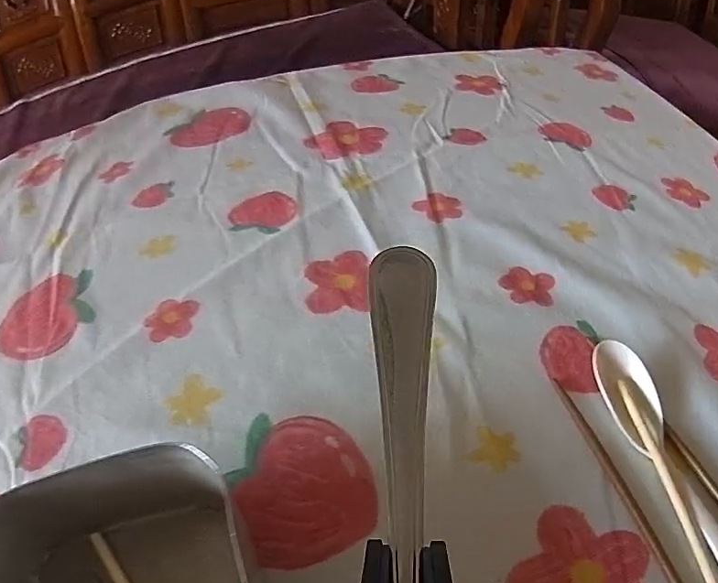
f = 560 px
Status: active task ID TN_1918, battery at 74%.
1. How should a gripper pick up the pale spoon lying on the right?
Gently, by its handle
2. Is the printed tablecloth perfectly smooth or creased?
Creased
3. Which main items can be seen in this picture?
Metal tray, metal utensil handle, pale spoon, thin sticks, printed tablecloth
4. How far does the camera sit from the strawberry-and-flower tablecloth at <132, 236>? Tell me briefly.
The depth is 0.395 m.
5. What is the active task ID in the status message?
The active task ID is TN_1918.
